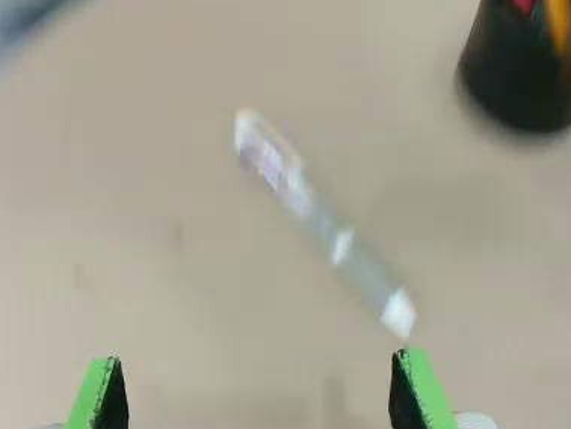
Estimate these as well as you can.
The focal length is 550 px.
the silver pen at (324,224) range from camera - 275 mm
dist the holder at (550,52) to the point at (207,408) - 229 mm
measured distance the silver pen at (324,224) to the point at (230,274) - 54 mm
distance from camera to the holder at (550,52) - 213 mm
the point at (230,274) observed depth - 276 mm
line length the point at (204,148) to the point at (533,104) - 178 mm
estimated depth of the point at (378,212) - 282 mm
nearer to lens (the point at (207,408) / the point at (204,148)) - the point at (207,408)
